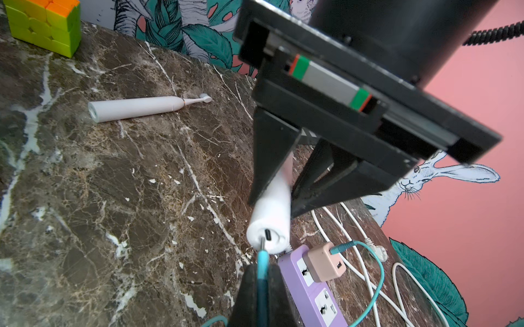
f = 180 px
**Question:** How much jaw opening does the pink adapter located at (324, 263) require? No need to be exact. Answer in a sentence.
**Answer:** The pink adapter located at (324, 263) is roughly 49 mm across.

